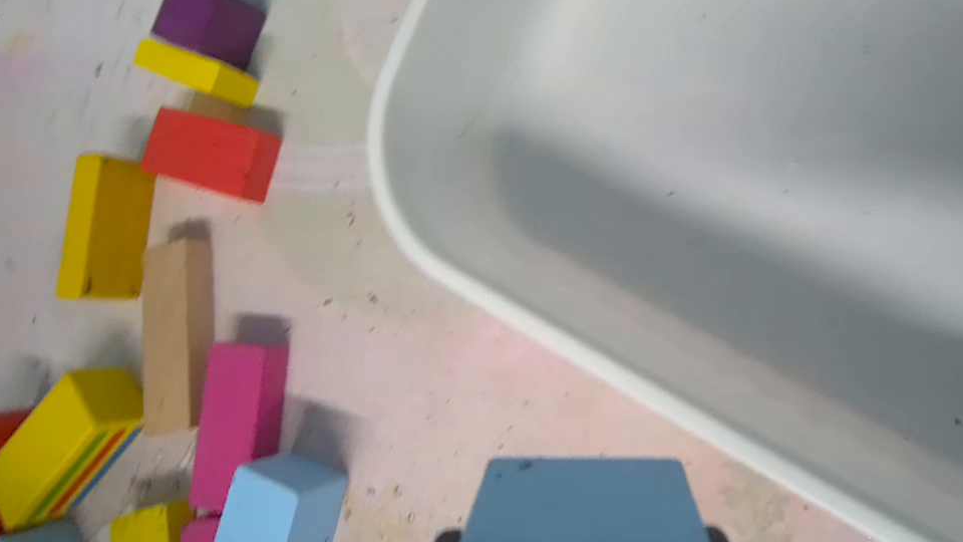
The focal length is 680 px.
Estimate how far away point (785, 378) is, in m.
0.227
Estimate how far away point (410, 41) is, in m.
0.220
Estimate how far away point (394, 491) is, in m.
0.265
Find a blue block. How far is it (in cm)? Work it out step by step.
Pixel: (287, 493)
Endpoints: (227, 500), (333, 535)
Size in the image = √((333 - 227)² + (535 - 500)²) = 112 px
Real size ≈ 4.1 cm
Depth = focal length × real size / size in the image = 680 × 4.1 / 112 = 24.9 cm
